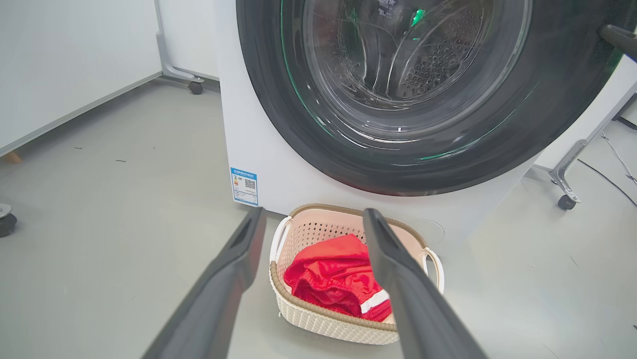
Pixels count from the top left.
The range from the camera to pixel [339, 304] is 39.0 cm.
